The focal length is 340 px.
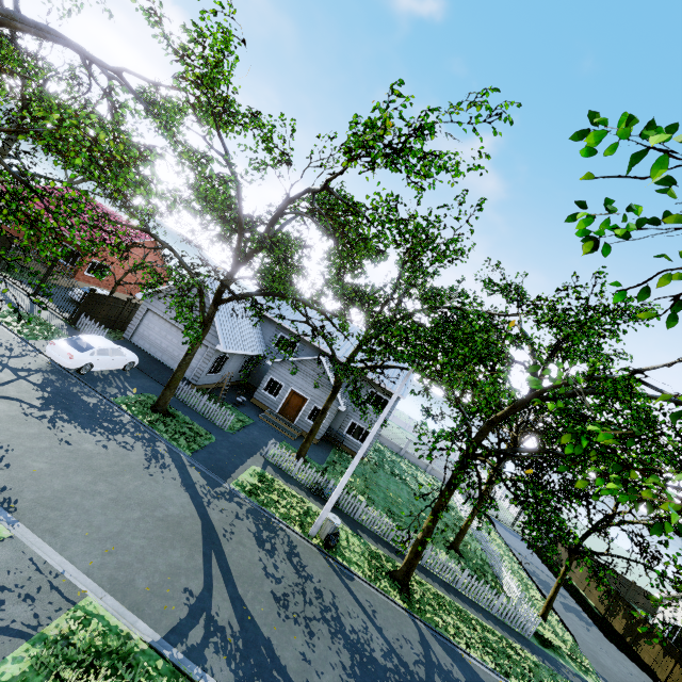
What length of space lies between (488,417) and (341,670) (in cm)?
1229

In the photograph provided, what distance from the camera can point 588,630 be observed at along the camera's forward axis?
73.0 ft

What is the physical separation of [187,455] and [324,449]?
40.4ft

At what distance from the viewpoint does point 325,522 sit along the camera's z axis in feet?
48.0

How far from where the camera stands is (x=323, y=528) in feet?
47.9

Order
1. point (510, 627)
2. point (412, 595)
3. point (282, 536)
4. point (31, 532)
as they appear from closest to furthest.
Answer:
point (31, 532), point (282, 536), point (412, 595), point (510, 627)

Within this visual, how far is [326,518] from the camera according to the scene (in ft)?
48.2

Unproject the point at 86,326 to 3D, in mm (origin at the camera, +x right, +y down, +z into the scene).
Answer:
(-15337, -868, 20578)

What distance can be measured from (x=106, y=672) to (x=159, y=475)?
692 centimetres

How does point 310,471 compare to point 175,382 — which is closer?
point 175,382

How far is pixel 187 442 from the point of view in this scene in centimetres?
1585

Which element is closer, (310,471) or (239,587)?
(239,587)

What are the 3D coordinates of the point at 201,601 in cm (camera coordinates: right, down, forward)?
(-365, 684, 895)

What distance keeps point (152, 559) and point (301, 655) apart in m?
4.73

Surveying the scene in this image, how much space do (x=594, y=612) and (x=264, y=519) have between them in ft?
95.6

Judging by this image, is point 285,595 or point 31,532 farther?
point 285,595

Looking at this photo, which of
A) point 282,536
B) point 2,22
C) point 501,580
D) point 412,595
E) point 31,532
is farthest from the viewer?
point 501,580

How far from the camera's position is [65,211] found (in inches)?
301

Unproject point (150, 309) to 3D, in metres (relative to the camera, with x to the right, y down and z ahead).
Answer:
(-12.44, -2.06, 22.30)

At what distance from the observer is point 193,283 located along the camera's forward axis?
45.4 feet

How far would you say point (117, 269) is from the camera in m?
30.4

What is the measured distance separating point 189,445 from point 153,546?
6325 millimetres

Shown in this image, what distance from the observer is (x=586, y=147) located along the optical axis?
2.31 meters
